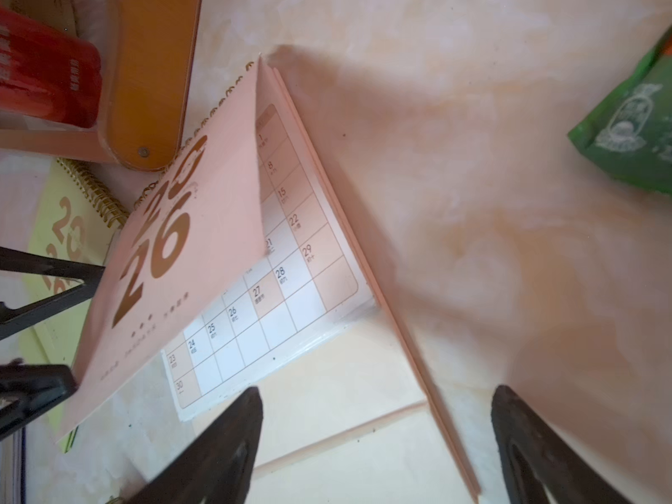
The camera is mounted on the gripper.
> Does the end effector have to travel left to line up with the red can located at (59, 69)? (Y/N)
Y
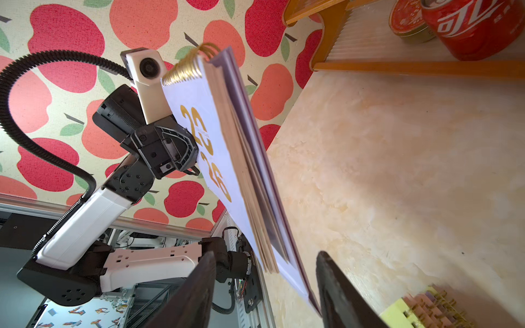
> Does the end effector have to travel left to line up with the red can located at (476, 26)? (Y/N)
N
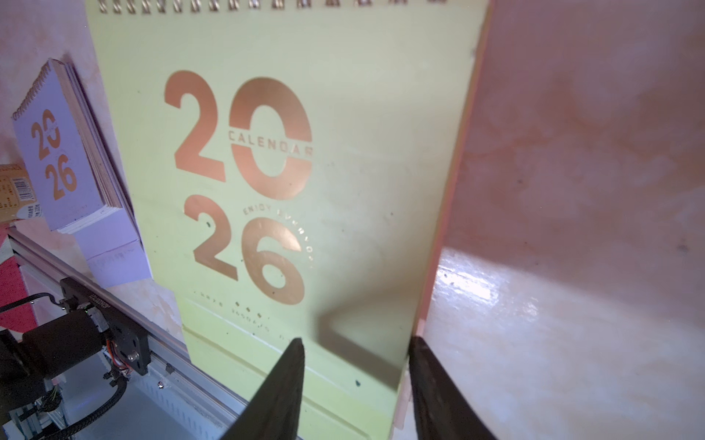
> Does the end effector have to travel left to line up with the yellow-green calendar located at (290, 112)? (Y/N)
Y
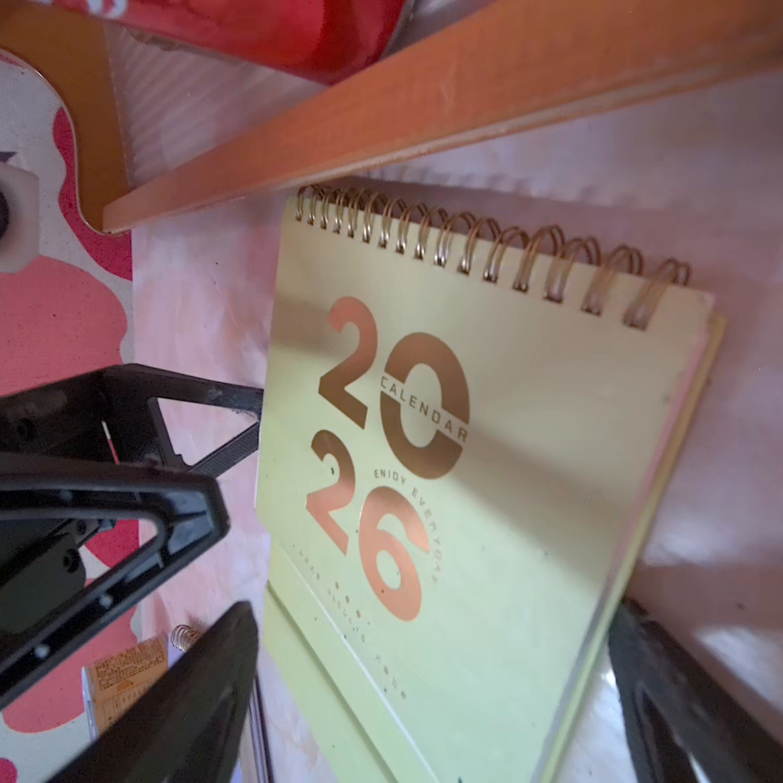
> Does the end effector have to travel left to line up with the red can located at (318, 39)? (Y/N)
Y
